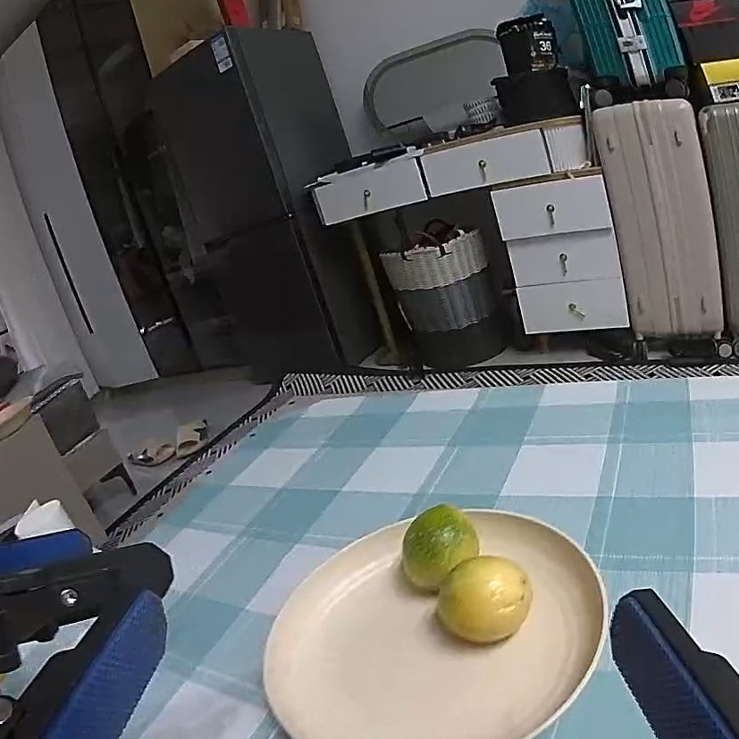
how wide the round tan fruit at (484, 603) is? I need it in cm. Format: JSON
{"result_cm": 4.8}

